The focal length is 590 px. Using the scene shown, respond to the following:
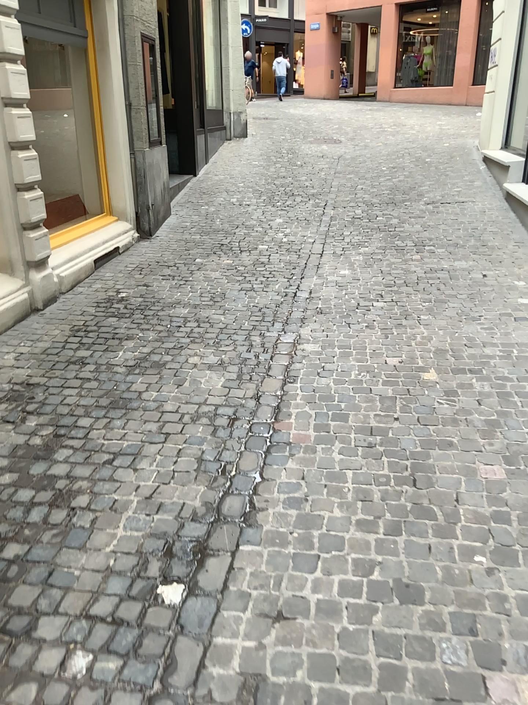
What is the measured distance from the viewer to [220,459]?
2.71m

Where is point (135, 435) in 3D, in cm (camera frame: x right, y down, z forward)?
(-64, 45, 290)

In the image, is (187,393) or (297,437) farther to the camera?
(187,393)

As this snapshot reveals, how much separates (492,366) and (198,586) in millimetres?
2335

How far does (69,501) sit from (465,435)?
1.85 metres

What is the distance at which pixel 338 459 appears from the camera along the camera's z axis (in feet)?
8.81

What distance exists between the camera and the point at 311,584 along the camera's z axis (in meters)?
2.00

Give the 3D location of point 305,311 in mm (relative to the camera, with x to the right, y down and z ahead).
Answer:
(326, -258, 4504)

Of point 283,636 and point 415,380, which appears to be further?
point 415,380

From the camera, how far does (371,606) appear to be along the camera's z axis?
1.90 m

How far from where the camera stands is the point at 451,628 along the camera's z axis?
5.95ft

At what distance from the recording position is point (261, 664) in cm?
173

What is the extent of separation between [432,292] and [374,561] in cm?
316

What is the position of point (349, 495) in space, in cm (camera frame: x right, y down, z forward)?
(36, 63, 244)

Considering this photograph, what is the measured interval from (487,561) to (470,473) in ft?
1.77

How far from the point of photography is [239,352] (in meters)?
3.84

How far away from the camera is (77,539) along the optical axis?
2.21 metres

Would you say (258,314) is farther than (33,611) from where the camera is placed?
Yes

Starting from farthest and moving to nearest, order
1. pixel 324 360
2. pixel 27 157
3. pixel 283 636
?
pixel 27 157 > pixel 324 360 > pixel 283 636

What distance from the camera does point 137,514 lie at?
235cm

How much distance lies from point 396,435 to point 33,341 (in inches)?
99.2

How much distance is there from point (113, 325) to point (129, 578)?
247cm

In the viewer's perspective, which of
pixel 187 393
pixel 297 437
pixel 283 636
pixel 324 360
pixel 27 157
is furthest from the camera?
pixel 27 157
